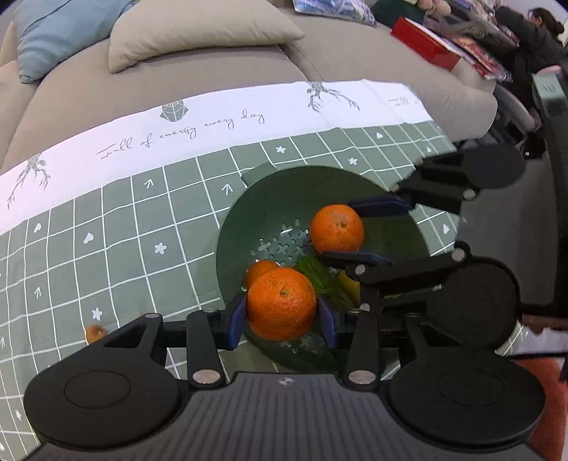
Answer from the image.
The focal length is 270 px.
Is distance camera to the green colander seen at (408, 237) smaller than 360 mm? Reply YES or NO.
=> YES
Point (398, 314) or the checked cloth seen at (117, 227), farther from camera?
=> The checked cloth seen at (117, 227) is deeper.
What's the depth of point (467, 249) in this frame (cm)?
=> It's about 10.9 cm away.
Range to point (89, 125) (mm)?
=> 345 mm or so.
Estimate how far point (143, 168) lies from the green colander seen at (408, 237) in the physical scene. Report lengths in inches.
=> The distance is about 13.4 in.
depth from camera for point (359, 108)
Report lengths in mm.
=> Estimated at 451 mm.
